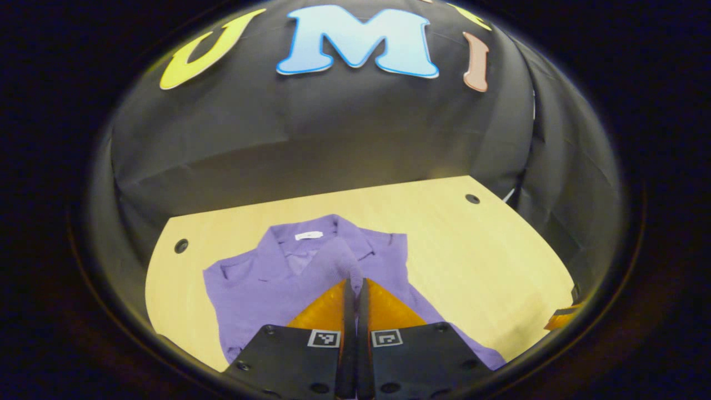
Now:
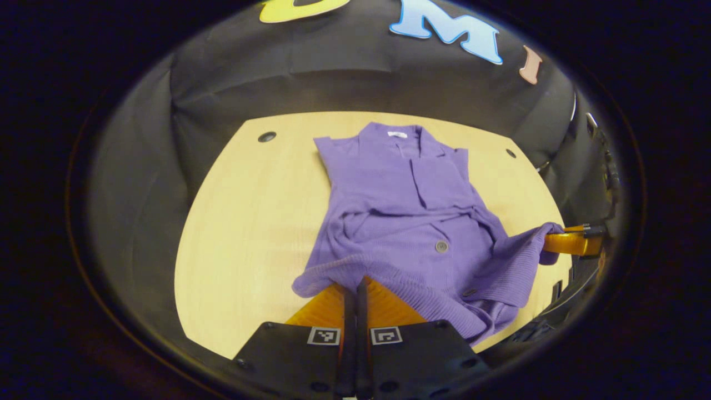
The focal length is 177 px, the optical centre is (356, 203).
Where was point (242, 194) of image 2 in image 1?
[167, 318]
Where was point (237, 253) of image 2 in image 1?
out of view
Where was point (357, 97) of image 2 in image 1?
[262, 183]
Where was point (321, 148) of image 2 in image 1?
[205, 281]
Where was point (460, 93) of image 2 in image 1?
[391, 141]
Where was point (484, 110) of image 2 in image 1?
[431, 154]
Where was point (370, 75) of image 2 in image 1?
[265, 151]
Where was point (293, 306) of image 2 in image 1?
out of view
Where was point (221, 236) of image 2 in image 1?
out of view
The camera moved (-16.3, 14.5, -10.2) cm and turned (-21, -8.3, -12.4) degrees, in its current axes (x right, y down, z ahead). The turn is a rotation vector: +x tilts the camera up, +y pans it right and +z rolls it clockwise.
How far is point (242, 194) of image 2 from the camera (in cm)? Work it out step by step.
In image 1: (167, 318)
Lens distortion: too large to triangulate
Depth by eye ≈ 32.7 cm
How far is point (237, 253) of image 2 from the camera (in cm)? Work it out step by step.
In image 1: out of view, so can't triangulate
Depth by eye ≈ 25.3 cm
